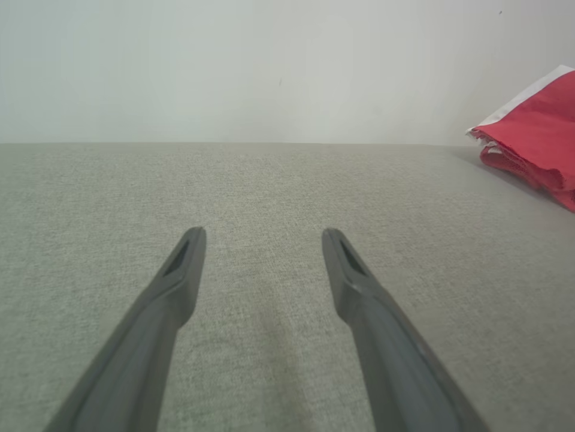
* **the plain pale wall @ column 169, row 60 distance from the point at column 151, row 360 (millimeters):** 441
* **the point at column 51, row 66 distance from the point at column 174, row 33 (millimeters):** 171
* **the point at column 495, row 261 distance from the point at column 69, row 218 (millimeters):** 279
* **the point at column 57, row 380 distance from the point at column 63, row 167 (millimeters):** 181
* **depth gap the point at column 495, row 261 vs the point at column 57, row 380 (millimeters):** 113
